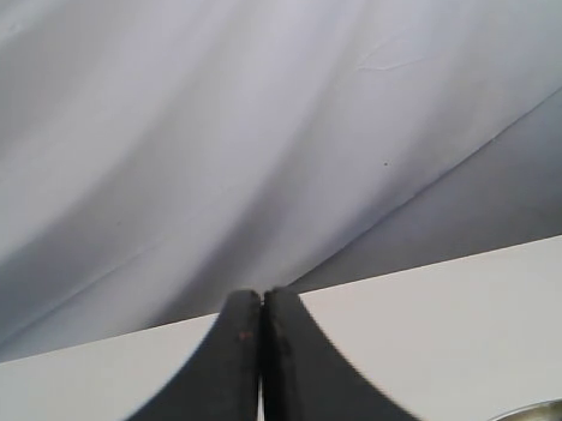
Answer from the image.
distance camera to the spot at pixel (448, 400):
36.3 centimetres
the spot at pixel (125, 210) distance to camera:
69.9 centimetres
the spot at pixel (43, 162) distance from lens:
66.4 centimetres
